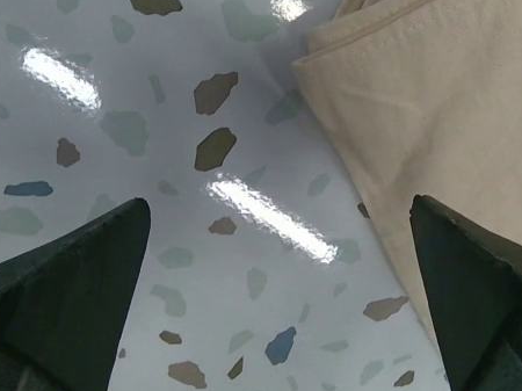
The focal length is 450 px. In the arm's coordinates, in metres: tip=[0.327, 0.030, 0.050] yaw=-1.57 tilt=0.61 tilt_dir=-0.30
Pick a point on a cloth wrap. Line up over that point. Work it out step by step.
Cloth wrap: pixel (507, 80)
Spot straight below the gripper: (264, 164)
Offset right in the image: about 0.089 m
Offset up in the image: about 0.036 m
Image right, in the arm's axes = (cos(yaw), sin(yaw)) = (cos(-1.57), sin(-1.57)) = (0.001, -1.000)
Image up, in the arm's axes = (-sin(yaw), cos(yaw)) = (1.000, 0.001)
Move = offset right * image right + offset up * image up = 0.089 * (0.001, -1.000) + 0.036 * (1.000, 0.001) = (0.036, -0.089) m
Goal = tip + move = (0.327, 0.030) + (0.036, -0.089) = (0.363, -0.059) m
Length of the move = sqrt(0.036^2 + (-0.089)^2) = 0.096 m
Lined up already (within 0.02 m)? 0.096 >= 0.02, so no
